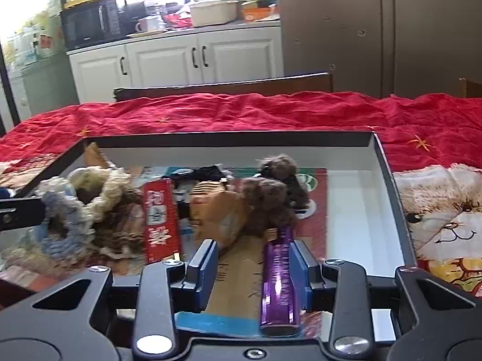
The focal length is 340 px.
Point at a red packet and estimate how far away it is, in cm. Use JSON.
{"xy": [161, 225], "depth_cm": 21.9}
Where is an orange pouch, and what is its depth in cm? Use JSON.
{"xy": [219, 213], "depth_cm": 21.0}
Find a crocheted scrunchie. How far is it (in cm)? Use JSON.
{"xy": [76, 211], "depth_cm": 20.7}
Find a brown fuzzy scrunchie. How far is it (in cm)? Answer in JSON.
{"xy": [273, 197], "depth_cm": 21.9}
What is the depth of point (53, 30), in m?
1.789
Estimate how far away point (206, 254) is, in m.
0.110
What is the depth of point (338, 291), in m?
0.078
